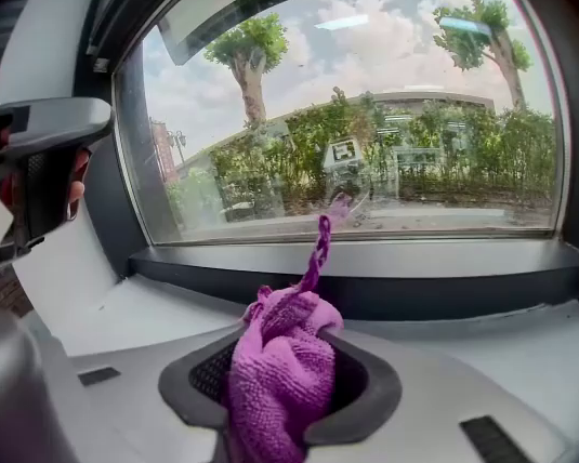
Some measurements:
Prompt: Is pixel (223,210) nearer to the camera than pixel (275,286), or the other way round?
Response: pixel (275,286)

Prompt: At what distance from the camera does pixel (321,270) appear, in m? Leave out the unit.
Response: 0.137

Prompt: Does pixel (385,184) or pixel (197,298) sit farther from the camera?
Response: pixel (197,298)

